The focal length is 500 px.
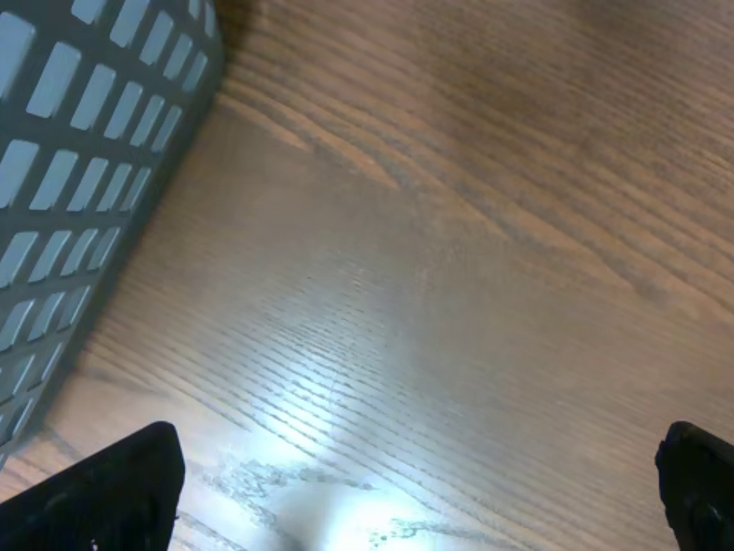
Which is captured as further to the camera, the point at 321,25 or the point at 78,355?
the point at 78,355

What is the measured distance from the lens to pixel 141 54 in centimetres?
21.9

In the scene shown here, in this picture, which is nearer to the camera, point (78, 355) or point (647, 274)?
point (647, 274)

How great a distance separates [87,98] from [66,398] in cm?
22.7

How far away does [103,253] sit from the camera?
284 mm

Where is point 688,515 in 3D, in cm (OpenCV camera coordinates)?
(5.4, 4.0, 7.7)

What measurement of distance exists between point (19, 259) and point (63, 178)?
0.125ft

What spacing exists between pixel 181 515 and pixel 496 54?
1.185 ft

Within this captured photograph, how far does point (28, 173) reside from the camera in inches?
7.59

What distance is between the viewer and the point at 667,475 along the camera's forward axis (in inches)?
3.39

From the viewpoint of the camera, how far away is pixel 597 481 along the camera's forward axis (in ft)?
1.00

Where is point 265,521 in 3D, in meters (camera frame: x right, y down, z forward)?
(-0.066, 0.162, 0.333)

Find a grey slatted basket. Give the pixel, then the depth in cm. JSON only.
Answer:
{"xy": [28, 199], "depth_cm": 20.0}

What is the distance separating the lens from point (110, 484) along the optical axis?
82mm

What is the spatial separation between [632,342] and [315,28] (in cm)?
28.1

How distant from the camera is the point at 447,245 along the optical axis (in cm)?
31.1

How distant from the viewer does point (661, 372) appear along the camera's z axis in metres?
0.30

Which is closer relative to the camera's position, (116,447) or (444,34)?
(116,447)
